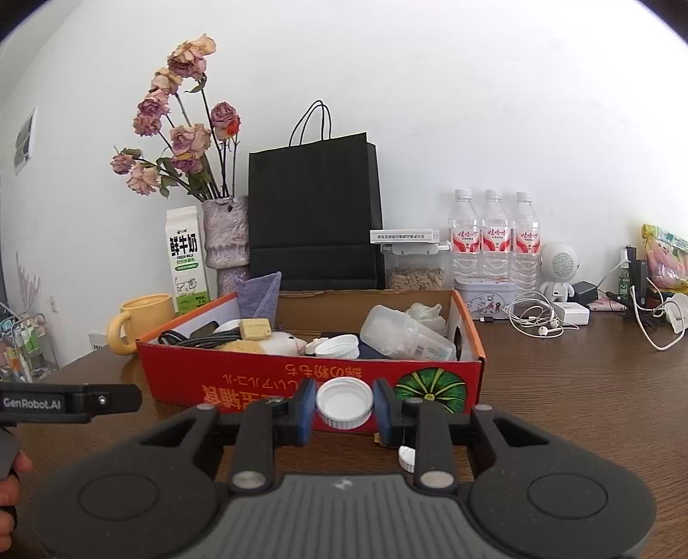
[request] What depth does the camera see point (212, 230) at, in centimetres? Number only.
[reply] 61.0
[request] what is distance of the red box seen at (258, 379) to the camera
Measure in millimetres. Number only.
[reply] 250
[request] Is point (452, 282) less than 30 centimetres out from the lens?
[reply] no
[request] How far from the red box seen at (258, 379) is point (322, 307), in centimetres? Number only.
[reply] 22.5
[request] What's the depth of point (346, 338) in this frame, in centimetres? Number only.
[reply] 30.6
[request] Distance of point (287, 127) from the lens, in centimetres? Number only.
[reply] 63.4
